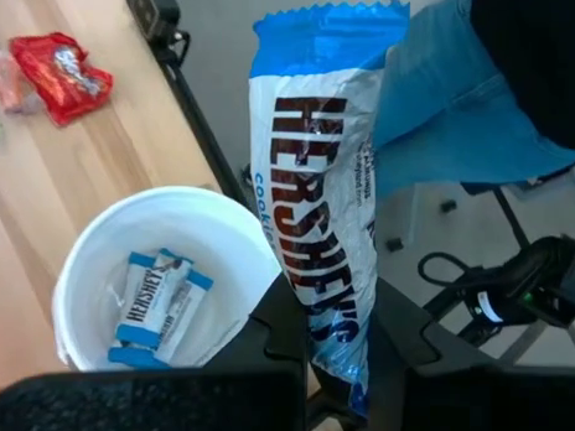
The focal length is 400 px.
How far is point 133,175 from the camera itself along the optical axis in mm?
387

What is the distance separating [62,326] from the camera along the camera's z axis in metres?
0.226

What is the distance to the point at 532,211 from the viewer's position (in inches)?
83.47

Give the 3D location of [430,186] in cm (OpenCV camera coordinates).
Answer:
(63.6, -12.9, 177.2)

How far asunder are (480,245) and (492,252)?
8.4cm

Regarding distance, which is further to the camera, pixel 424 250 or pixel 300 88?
pixel 424 250

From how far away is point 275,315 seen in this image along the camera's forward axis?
7.6 centimetres

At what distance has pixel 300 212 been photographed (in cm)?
7.2

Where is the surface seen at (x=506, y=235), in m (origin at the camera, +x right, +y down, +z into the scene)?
(1.073, 0.100, 1.940)

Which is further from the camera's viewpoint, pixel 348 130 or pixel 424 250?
pixel 424 250

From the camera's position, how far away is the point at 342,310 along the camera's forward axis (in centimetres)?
8.1

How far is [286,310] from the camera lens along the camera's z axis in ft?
0.252

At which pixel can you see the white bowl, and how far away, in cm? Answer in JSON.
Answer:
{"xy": [81, 281], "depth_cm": 26.1}

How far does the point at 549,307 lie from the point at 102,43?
1.820 feet

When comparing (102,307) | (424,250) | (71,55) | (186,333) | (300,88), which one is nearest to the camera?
(300,88)

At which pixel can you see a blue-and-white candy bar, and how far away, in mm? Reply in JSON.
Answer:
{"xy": [321, 202], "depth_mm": 72}

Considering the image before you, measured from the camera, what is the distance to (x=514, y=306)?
0.444 meters

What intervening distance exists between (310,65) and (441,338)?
5.1cm

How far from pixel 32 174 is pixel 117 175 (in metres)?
0.068
